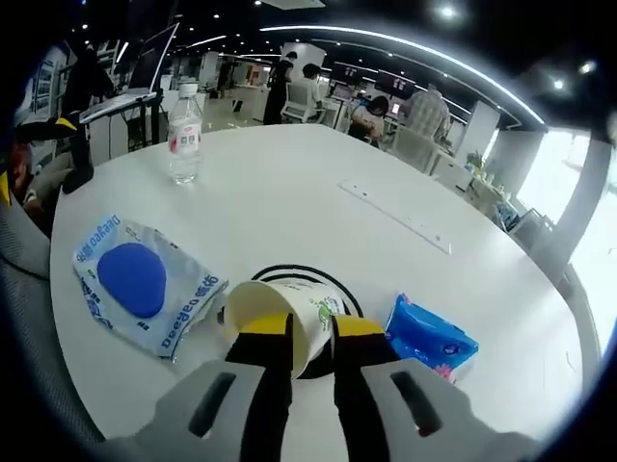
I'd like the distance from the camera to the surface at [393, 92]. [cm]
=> Roughly 240.1cm from the viewpoint.
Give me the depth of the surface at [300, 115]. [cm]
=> The depth is 249.4cm.
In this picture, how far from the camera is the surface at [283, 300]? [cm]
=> Around 10.9cm.
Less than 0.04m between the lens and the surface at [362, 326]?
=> no
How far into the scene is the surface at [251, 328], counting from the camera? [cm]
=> Maybe 8.8cm.
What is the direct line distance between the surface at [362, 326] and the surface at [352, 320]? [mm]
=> About 8mm, straight-line.
